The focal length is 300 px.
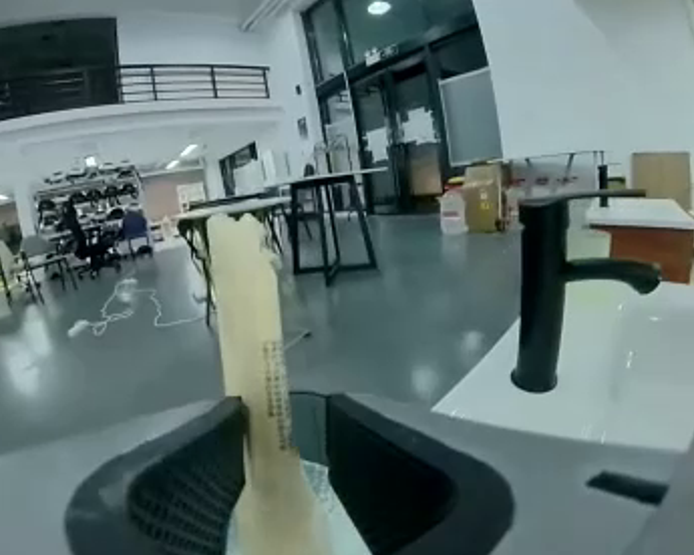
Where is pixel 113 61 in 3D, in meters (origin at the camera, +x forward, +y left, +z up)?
(4.014, 4.488, 4.321)

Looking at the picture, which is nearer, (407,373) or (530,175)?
(407,373)

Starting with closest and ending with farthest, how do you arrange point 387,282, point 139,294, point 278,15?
1. point 387,282
2. point 139,294
3. point 278,15

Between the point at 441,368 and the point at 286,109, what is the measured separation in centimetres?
650.0

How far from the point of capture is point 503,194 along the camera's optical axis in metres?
3.196

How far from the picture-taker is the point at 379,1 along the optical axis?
4063 millimetres

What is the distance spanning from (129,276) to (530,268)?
403.6 cm

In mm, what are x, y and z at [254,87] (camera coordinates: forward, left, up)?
(5868, 1973, 4325)

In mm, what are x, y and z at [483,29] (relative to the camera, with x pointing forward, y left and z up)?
(2972, -1814, 2949)

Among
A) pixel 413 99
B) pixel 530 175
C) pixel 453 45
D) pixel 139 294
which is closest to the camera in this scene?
pixel 139 294

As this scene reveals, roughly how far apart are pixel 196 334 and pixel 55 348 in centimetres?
101.7

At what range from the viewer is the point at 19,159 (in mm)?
3000

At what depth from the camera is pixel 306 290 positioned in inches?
81.94

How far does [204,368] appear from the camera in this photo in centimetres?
122.8

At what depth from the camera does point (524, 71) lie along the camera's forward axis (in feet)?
9.597

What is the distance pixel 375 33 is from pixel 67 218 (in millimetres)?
5874

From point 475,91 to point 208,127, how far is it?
5.149 m

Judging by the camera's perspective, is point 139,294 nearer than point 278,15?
Yes

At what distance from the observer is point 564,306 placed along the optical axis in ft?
0.882

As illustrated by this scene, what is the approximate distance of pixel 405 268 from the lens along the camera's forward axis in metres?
2.378

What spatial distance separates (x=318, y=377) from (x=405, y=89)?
15.917 ft

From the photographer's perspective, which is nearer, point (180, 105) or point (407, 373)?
point (407, 373)

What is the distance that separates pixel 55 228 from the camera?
3.712 m
